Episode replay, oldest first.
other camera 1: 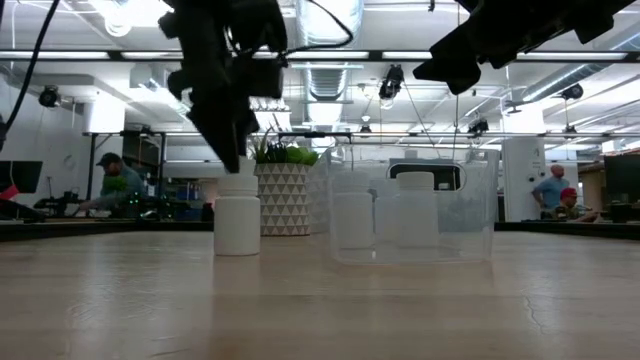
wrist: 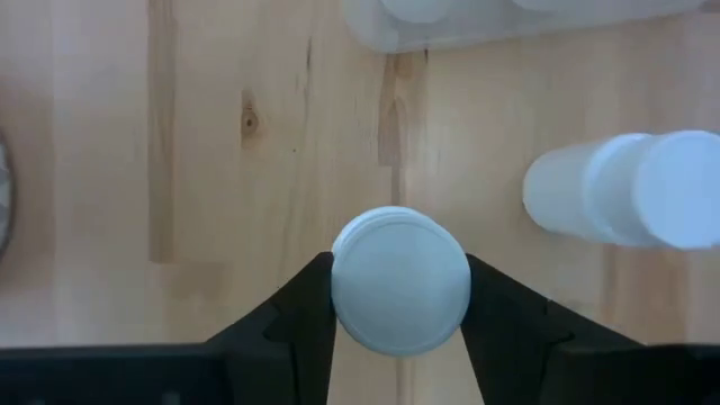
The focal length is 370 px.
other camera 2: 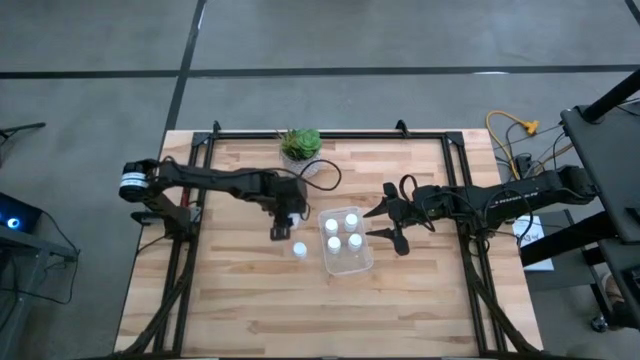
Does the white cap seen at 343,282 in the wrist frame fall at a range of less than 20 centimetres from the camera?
yes

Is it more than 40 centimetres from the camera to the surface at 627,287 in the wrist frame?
no

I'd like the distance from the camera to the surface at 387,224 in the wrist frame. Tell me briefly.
9.3 centimetres, roughly.

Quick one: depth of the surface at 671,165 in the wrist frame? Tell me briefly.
I'd estimate 10.7 centimetres.

